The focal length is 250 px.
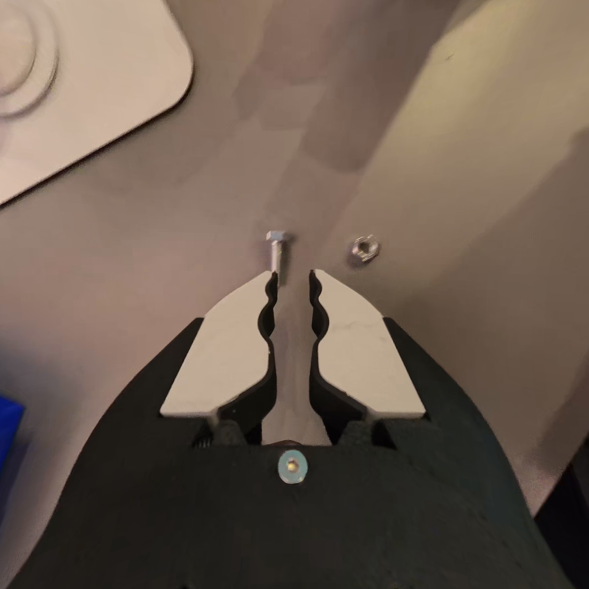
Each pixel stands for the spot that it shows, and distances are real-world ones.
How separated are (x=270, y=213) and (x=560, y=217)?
201mm

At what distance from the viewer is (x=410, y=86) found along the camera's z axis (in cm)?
16.8

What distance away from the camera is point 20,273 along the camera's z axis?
0.580 feet

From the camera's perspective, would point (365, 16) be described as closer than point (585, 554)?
Yes

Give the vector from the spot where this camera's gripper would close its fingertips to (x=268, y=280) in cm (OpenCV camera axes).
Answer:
(-1.2, 0.5, -2.8)

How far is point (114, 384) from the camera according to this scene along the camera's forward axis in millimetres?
181

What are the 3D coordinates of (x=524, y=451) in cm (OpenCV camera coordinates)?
(16.7, 11.4, 18.0)

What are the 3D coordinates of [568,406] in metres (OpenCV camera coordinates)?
(0.197, 0.080, 0.177)

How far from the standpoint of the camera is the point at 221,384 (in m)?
0.07

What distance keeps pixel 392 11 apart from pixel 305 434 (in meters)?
0.30

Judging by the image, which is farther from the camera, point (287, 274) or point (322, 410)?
point (287, 274)

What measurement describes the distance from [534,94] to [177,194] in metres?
0.25

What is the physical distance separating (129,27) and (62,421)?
0.915 feet

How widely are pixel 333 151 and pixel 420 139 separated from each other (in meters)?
0.06

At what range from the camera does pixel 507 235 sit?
172mm

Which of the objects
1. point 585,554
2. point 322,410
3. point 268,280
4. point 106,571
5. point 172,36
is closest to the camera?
point 106,571

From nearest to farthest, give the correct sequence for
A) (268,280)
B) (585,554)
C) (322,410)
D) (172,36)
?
(322,410)
(268,280)
(172,36)
(585,554)

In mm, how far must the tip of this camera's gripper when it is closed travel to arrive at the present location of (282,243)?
40

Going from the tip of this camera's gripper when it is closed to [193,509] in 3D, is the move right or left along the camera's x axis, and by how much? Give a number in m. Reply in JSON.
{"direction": "left", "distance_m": 0.018}

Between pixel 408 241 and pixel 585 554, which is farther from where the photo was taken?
pixel 585 554

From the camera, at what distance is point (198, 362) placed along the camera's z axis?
0.247 feet

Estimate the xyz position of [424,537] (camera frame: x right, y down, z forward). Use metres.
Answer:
(0.021, 0.040, 0.041)

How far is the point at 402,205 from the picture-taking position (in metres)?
0.17

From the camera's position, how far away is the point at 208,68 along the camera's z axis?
168 millimetres

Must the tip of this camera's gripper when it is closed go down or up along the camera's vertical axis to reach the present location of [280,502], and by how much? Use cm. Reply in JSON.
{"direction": "down", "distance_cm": 4.8}

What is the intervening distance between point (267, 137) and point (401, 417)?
7.17 inches

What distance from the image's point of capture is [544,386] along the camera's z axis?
0.18 meters
